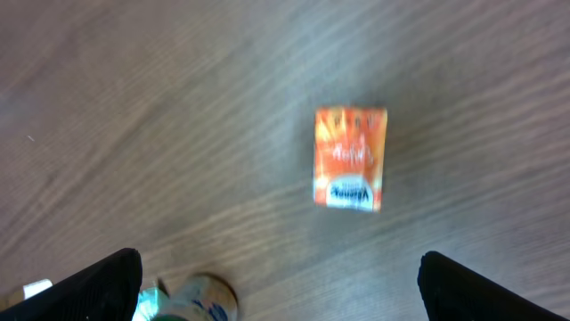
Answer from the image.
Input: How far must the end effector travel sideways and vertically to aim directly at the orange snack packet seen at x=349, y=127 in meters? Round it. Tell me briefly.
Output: Correction is 0.05 m to the right and 0.01 m up.
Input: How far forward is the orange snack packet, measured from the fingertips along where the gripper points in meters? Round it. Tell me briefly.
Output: 0.12 m more.
